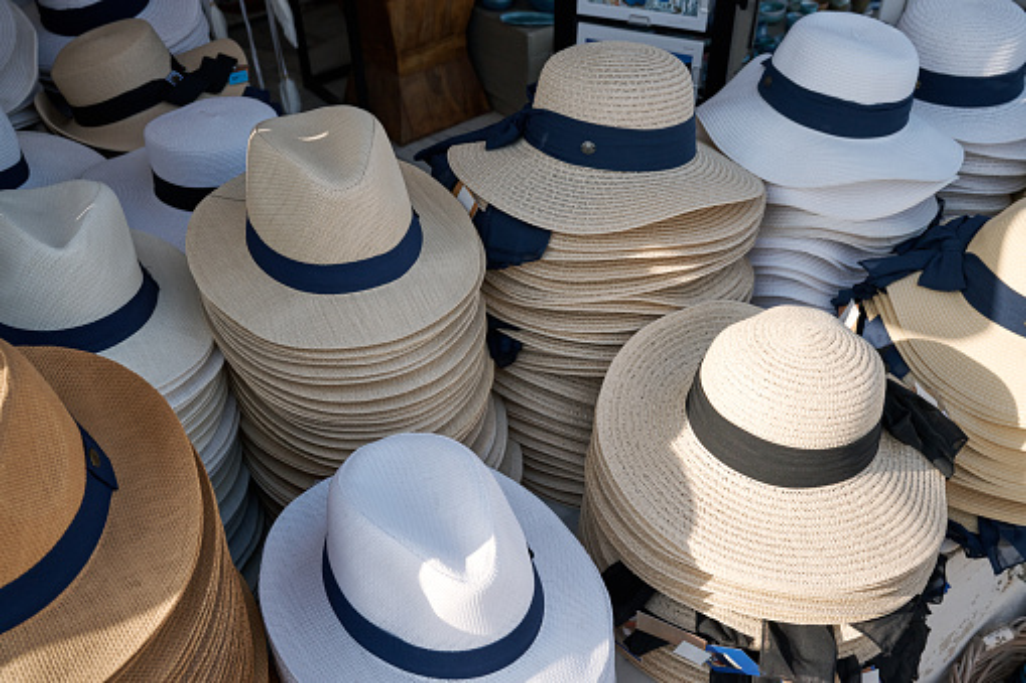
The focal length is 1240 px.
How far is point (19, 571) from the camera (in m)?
1.07
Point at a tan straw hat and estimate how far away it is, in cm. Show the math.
Position in the image: (132, 83)
Opposite edges: (37, 103), (244, 57)
Size in the image = sqrt((244 - 37)^2 + (103 - 57)^2) = 212 px
Real size: about 35.0 cm
Distance from the camera = focal length * real size / size in the image = 1240 * 35.0 / 212 = 204.7 cm
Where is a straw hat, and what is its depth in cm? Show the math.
Position in the image: (758, 508)
Opposite edges: (629, 343), (920, 589)
Size in the image = sqrt((920 - 629)^2 + (589 - 343)^2) = 381 px
Real size: about 42.2 cm
Distance from the camera = focal length * real size / size in the image = 1240 * 42.2 / 381 = 137.3 cm
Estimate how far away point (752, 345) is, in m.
1.37
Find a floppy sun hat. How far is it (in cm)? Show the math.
Position in the image: (831, 109)
Opposite edges: (704, 103), (960, 148)
Size in the image = sqrt((960 - 704)^2 + (148 - 103)^2) = 260 px
Real size: about 36.7 cm
Distance from the camera = focal length * real size / size in the image = 1240 * 36.7 / 260 = 175.0 cm
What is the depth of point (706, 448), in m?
1.43
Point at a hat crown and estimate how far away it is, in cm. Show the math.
Position in the image: (428, 542)
Opposite edges: (357, 450), (498, 637)
Size in the image = sqrt((498 - 357)^2 + (637 - 450)^2) = 234 px
Real size: about 23.4 cm
Distance from the camera = focal length * real size / size in the image = 1240 * 23.4 / 234 = 124.0 cm
